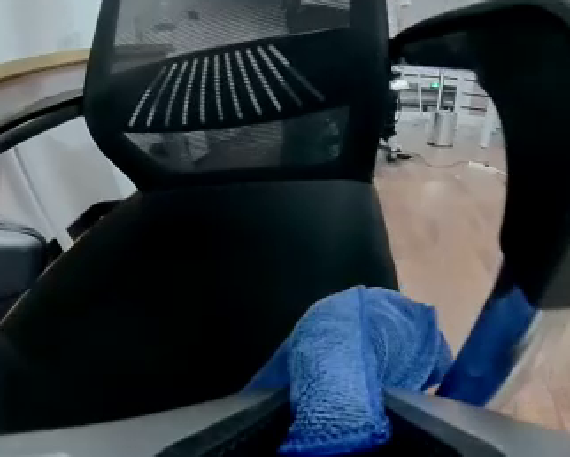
Can you tell how far the cloth at column 340, row 394 is from the camera, in cm? Leave out the unit.

7.6

What's the depth of the seat at column 204, row 277 in this frame, in cm? Leave out the unit.

30.0

what's the real distance point column 330, row 284 to the seat at column 204, row 277
(Unit: cm) Leave out the unit.

14.2

Report the depth value at point column 347, row 424. (Unit: cm) Leave out the unit.

6.6

